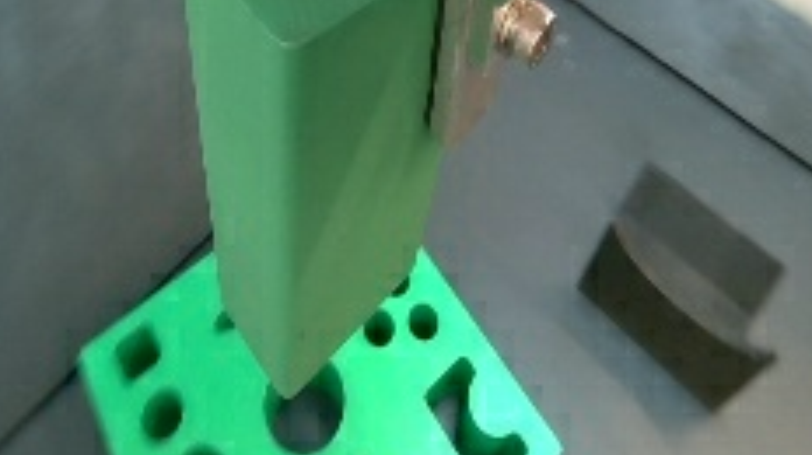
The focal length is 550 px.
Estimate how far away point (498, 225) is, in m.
0.48
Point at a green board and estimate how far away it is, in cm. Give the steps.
Location: (414, 449)
Endpoints: (107, 435), (548, 428)
Apparent size = √((548 − 107)² + (435 − 428)²) = 441 px
Physical size ≈ 28.1 cm
Distance = focal length × physical size ÷ apparent size = 550 × 28.1 ÷ 441 = 35.0 cm
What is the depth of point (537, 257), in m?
0.47
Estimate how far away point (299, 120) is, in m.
0.11
